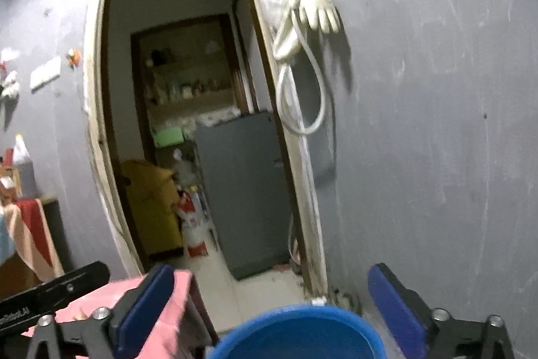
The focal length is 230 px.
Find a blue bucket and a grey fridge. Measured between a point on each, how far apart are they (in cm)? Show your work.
Blue bucket: at (326, 348), depth ≈ 37.3 cm
Grey fridge: at (242, 168), depth ≈ 116.0 cm
Offset in the image plane ≈ 49.7 cm
Depth offset = 116.0 − 37.3 = 78.7 cm
Distance = √(offset in the image plane² + depth offset²) = √(49.7² + 78.7²) = 93.1 cm
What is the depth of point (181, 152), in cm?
165.8
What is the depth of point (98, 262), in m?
0.135
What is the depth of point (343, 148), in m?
0.757
